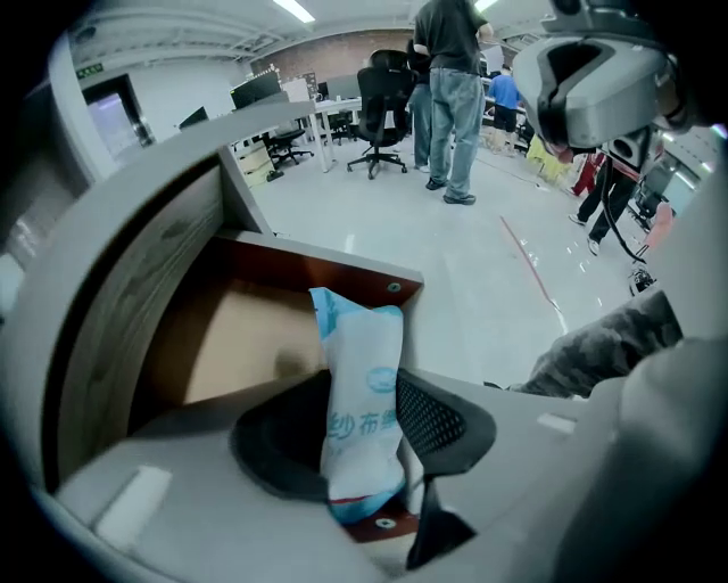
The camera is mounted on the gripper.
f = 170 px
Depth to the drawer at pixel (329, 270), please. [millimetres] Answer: 140
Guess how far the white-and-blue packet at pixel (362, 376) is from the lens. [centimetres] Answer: 9.5
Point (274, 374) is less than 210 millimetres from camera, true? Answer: yes
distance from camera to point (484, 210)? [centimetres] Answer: 116.1
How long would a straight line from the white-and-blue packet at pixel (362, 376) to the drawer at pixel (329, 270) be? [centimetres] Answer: 8.5
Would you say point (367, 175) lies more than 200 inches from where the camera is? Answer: no
